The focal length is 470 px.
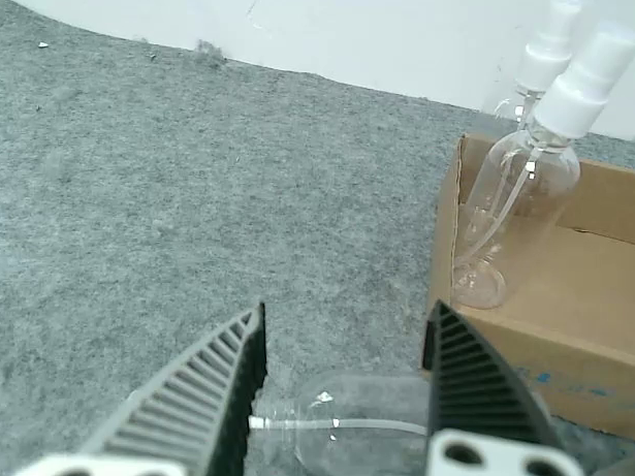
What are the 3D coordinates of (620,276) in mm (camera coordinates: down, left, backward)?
(24, -193, -298)

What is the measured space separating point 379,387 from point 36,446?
14.9 cm

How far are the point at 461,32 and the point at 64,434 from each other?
40.8 cm

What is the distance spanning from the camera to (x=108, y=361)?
0.219 metres

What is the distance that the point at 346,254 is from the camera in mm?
288

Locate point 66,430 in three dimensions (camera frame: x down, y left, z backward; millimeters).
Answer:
(81, 105, -196)

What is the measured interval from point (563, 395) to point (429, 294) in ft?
0.269

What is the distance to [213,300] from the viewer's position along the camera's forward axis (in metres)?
0.250

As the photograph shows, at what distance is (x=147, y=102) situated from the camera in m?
0.394

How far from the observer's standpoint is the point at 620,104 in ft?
1.369

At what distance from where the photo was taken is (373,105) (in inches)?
17.03

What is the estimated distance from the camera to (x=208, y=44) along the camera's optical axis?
46.0 centimetres

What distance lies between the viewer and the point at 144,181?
1.048ft

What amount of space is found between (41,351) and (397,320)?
17.7 centimetres

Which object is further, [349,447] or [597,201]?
[597,201]

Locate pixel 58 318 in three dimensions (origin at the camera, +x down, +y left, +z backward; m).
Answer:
(0.040, 0.129, -0.232)

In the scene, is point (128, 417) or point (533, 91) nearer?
point (128, 417)

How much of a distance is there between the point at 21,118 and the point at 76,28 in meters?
0.173

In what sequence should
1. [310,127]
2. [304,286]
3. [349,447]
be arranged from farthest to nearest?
1. [310,127]
2. [304,286]
3. [349,447]

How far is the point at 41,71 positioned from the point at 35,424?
1.102ft

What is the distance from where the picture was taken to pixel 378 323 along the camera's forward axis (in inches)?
9.92

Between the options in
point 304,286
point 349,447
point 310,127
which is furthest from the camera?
point 310,127

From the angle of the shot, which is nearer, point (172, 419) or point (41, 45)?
point (172, 419)
